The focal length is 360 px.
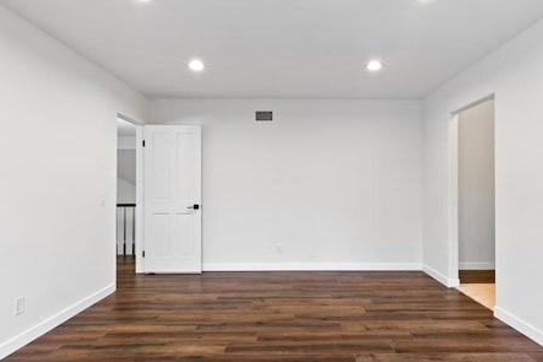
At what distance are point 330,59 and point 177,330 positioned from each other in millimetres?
2961

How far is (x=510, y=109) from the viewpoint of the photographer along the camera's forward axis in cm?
310

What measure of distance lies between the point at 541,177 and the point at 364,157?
2.77 metres

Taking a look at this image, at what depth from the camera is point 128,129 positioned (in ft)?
27.6

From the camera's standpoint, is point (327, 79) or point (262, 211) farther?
point (262, 211)

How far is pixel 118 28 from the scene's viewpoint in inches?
124

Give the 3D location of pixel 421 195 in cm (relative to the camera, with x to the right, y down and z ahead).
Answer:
(226, 22, 527)

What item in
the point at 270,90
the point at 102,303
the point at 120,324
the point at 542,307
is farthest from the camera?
the point at 270,90

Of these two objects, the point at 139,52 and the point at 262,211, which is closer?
the point at 139,52

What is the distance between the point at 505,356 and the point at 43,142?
4.05 meters

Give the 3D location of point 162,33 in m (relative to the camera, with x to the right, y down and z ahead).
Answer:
(-0.93, -1.27, 3.22)

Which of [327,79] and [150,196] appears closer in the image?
[327,79]

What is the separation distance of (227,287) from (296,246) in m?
1.30

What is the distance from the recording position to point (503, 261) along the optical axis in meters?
3.21

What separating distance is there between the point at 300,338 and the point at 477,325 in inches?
63.2

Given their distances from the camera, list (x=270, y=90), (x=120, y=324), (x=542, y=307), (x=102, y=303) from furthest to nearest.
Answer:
(x=270, y=90), (x=102, y=303), (x=120, y=324), (x=542, y=307)

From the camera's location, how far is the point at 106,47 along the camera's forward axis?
3.59m

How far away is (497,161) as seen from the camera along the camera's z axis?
330 cm

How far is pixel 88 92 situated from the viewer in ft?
13.0

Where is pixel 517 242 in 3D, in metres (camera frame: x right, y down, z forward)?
(2.16, 0.54, 2.99)

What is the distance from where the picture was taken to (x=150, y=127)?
17.5ft

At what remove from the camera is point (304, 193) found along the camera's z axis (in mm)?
5389

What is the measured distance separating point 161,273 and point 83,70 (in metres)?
2.87
